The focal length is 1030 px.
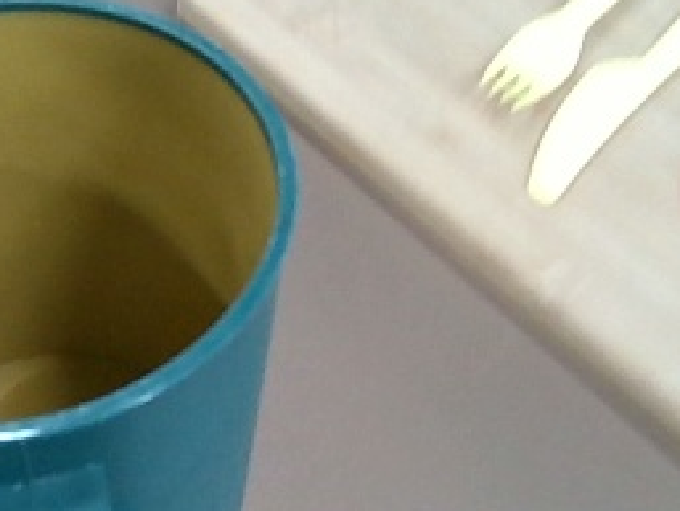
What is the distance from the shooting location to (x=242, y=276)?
160 millimetres

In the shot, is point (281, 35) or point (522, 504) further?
point (281, 35)

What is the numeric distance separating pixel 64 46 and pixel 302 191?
24.6 centimetres

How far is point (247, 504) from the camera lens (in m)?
0.328

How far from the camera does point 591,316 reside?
1.231 ft

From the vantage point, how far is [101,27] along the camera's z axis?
15.0 cm

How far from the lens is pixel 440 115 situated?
0.409 meters

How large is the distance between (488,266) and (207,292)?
0.727 ft

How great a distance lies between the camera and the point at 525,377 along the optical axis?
1.231 feet

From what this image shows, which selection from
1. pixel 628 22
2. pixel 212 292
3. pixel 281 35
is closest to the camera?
pixel 212 292

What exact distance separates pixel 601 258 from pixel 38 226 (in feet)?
0.841

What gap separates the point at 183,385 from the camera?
0.117 m

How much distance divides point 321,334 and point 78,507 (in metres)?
0.256

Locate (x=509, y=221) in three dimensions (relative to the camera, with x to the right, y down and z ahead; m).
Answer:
(0.059, -0.012, 0.390)

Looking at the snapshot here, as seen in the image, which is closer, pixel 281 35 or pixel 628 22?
pixel 281 35

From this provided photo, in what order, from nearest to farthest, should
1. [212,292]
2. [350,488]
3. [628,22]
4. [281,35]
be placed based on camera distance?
[212,292], [350,488], [281,35], [628,22]

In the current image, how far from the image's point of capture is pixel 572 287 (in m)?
0.380

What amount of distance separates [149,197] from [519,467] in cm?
22.3

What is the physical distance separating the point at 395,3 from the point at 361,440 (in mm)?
186

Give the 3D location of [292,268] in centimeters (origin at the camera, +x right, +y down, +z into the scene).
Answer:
(-1.8, 0.5, 37.9)

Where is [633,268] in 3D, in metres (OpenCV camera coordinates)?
(0.102, 0.005, 0.389)

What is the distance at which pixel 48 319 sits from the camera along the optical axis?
7.71 inches
